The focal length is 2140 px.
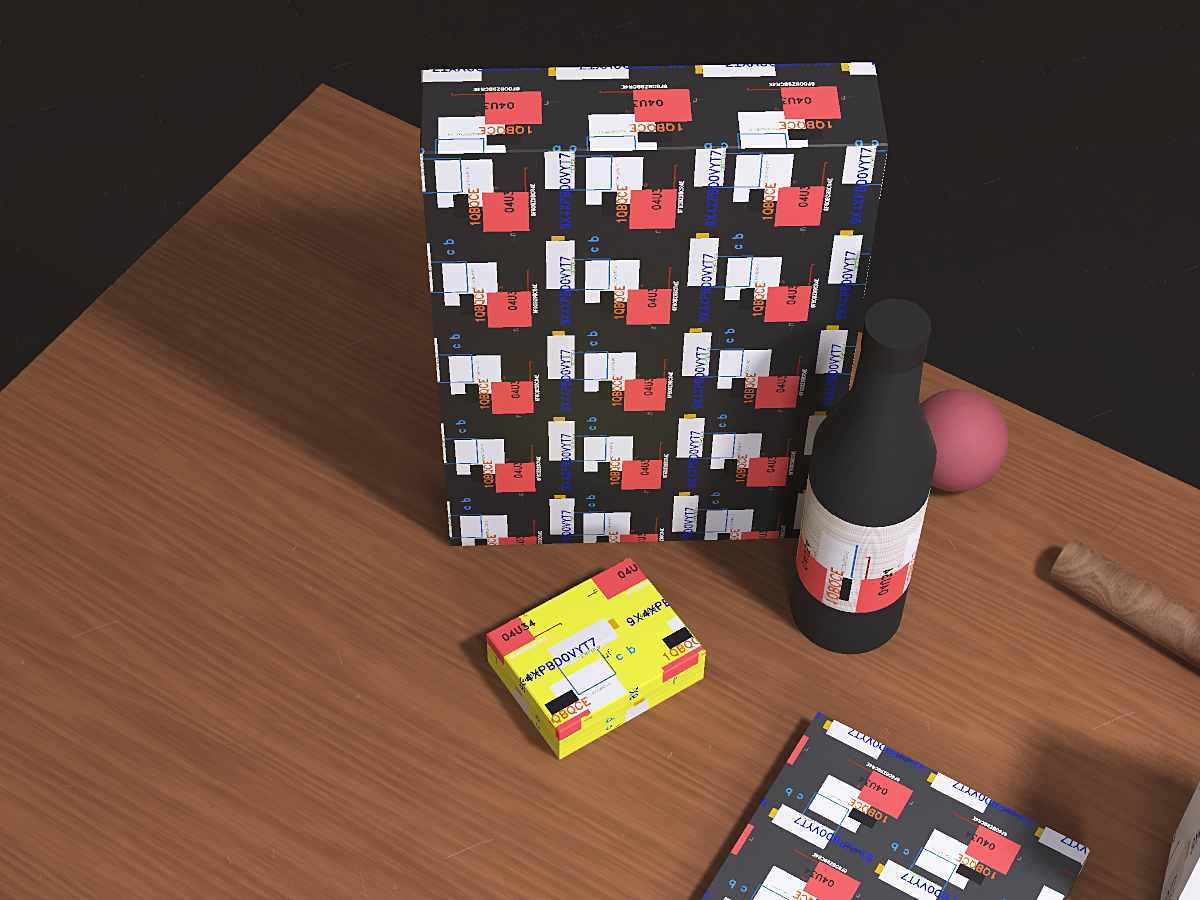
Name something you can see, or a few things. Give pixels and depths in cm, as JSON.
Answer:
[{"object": "box", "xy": [595, 657], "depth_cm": 109.3}]

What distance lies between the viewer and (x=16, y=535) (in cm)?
117.1

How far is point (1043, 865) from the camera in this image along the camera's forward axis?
3.408 feet

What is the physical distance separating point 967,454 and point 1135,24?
144.2cm

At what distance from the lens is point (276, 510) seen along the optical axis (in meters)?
1.18

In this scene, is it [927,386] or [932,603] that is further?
[927,386]

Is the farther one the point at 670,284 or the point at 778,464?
the point at 778,464

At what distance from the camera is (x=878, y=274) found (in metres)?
2.21

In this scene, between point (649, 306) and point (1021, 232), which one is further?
point (1021, 232)

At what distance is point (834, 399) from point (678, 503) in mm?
114

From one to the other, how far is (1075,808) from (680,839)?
0.20 meters

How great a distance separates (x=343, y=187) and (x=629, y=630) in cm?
38.8

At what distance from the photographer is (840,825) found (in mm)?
1051

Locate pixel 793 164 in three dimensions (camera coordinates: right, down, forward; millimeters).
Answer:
(86, -126, 947)

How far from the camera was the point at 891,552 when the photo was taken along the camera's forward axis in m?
1.06

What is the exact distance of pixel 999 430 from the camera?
3.814 ft

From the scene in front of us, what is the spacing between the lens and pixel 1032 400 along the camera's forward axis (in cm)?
210.5

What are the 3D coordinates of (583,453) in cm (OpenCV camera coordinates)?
(-0.9, 0.2, 110.7)
